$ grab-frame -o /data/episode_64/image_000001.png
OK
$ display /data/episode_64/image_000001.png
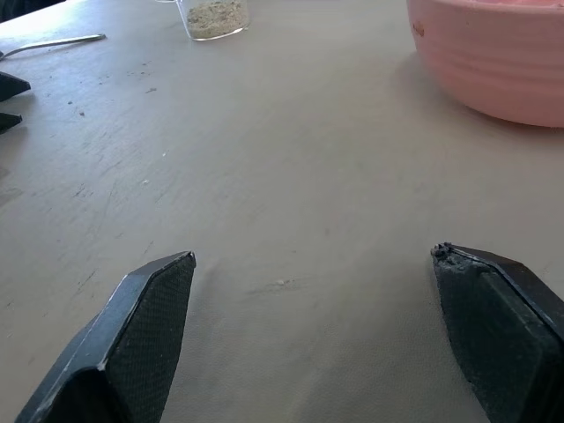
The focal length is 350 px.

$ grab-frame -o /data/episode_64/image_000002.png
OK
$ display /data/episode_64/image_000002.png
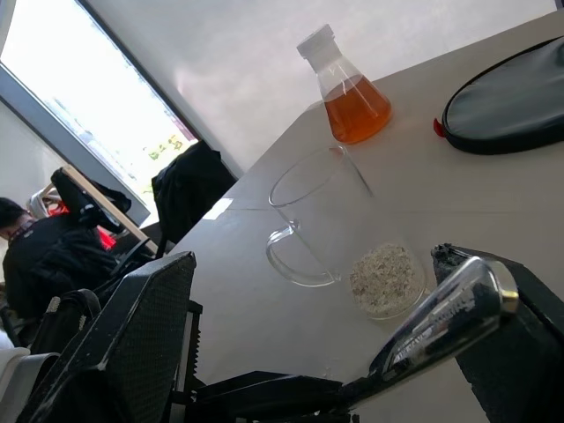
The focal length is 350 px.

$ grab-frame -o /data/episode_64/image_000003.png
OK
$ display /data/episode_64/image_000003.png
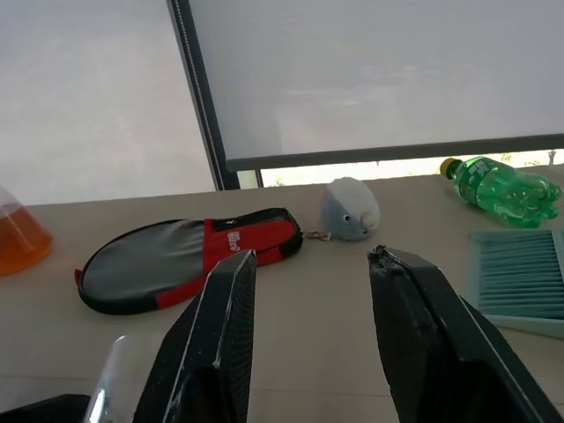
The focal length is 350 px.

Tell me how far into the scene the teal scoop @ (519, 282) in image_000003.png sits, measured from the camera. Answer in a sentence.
The camera's distance to the teal scoop @ (519, 282) in image_000003.png comes out to 31.1 centimetres.
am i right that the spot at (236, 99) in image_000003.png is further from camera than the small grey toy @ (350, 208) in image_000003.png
yes
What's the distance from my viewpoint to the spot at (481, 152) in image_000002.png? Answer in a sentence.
The depth of the spot at (481, 152) in image_000002.png is 33.8 centimetres.
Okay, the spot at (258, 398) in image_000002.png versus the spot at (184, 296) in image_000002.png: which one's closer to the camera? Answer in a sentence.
Of the two, the spot at (258, 398) in image_000002.png and the spot at (184, 296) in image_000002.png, the one nearest the camera is the spot at (184, 296) in image_000002.png.
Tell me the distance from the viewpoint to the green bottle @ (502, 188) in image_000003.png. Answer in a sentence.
The estimated depth of the green bottle @ (502, 188) in image_000003.png from the camera is 40.5 centimetres.
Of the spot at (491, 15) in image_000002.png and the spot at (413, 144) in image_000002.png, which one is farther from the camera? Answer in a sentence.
Depth comparison of the spot at (413, 144) in image_000002.png and the spot at (491, 15) in image_000002.png: the farther is the spot at (491, 15) in image_000002.png.
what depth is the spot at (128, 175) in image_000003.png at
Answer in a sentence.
The estimated depth of the spot at (128, 175) in image_000003.png from the camera is 88.3 centimetres.
